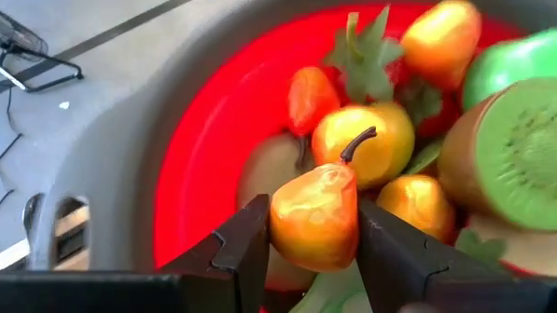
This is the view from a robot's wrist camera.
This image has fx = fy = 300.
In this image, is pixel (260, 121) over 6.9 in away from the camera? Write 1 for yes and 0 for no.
0
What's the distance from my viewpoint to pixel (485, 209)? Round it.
4 in
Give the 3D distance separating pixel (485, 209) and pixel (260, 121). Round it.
4 in
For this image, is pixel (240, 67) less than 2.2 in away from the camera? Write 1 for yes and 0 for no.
0
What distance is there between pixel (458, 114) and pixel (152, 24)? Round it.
69 in
